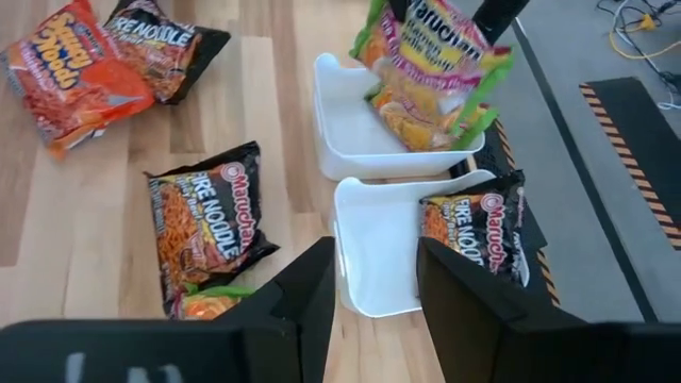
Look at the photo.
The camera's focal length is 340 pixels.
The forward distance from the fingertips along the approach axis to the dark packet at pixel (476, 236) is twenty-three centimetres.
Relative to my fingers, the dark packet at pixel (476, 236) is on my right.
